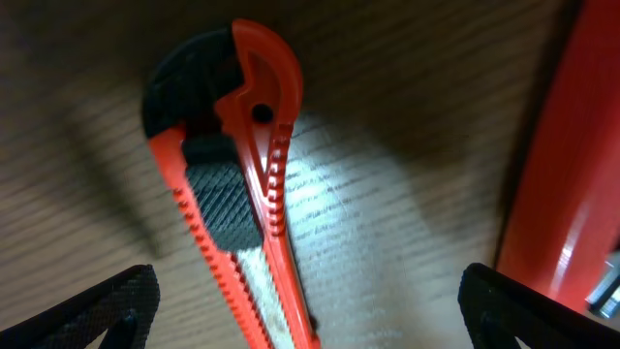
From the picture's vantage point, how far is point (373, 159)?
88 mm

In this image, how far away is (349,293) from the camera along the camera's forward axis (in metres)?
0.12

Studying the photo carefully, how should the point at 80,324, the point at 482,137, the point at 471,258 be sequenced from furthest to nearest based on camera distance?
the point at 471,258 > the point at 482,137 > the point at 80,324

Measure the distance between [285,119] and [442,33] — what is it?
4.1 cm

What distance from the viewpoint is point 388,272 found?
0.370 feet

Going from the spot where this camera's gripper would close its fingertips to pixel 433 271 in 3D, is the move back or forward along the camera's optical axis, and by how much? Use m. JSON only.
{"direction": "forward", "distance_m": 0.019}

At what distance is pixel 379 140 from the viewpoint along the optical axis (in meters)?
0.09

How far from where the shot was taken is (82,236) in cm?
9.8

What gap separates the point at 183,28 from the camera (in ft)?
0.22

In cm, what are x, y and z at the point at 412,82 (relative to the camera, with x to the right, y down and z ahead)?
(2.6, -2.2, 7.7)

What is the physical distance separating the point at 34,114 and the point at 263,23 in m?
0.06

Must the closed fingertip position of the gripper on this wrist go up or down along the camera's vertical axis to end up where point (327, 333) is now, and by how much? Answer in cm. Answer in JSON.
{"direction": "down", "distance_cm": 3.3}

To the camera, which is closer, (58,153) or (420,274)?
(58,153)

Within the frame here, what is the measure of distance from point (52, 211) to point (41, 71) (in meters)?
0.04

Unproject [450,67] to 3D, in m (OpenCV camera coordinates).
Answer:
(0.035, -0.025, 0.075)

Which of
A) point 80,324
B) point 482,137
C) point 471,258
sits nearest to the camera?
point 80,324

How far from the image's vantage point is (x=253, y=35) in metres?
0.06

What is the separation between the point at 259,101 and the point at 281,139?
0.01 meters

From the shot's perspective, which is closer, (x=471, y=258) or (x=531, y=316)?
(x=531, y=316)

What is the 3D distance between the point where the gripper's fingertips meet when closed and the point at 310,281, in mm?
19

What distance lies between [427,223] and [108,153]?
9.6 cm

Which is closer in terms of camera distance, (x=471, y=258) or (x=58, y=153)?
(x=58, y=153)

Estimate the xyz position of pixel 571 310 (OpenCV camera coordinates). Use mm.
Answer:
(53, 27, 62)

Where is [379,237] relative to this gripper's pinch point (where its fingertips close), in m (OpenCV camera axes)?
(0.024, -0.013, 0.009)

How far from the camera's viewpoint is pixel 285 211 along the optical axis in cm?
9.6

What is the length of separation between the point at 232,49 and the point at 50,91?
47 mm

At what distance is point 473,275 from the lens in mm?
88
